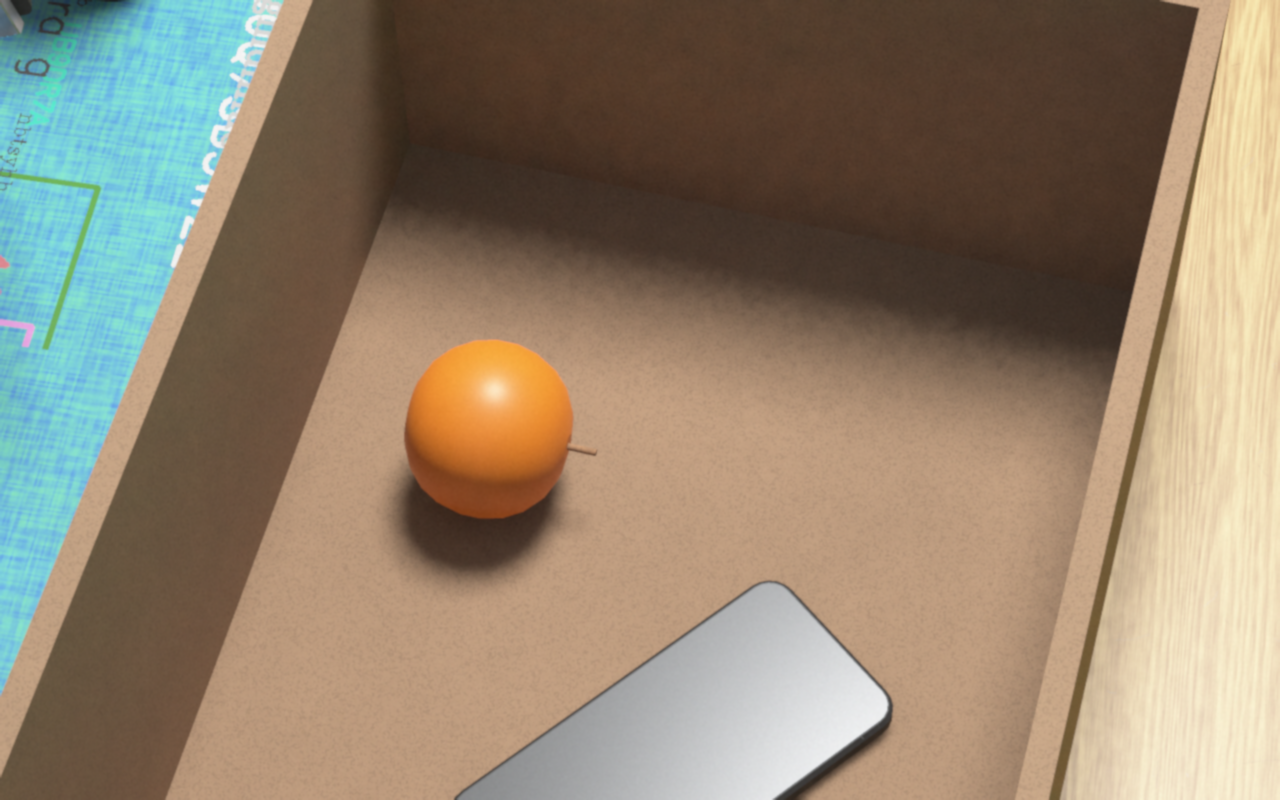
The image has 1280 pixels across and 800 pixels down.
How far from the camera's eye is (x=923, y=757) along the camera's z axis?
1.20 metres

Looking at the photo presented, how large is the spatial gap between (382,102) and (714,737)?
267 mm

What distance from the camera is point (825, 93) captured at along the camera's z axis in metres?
1.25

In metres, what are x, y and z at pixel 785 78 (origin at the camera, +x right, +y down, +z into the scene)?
(0.051, -0.113, 1.245)

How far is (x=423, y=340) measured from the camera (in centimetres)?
129.2

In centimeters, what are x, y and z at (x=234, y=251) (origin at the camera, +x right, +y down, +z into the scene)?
(-13.0, -4.8, 113.7)

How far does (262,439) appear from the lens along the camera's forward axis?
4.002ft

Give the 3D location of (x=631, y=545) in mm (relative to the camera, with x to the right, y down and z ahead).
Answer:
(-3, 51, 1244)

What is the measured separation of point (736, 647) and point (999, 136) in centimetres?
20.1

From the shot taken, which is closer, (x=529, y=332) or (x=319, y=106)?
(x=319, y=106)

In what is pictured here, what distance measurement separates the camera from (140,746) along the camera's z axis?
1151 millimetres

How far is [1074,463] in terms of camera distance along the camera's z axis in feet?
4.13

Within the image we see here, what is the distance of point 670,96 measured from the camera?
4.172ft

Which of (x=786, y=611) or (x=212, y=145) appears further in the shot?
(x=212, y=145)

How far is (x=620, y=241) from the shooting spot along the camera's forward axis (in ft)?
4.31

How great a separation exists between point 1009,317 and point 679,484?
0.14m

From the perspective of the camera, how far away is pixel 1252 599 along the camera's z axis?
48.54 inches

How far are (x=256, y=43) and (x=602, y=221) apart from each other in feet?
0.53

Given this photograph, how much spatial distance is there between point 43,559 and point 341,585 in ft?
0.35

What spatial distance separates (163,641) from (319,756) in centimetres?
8.1
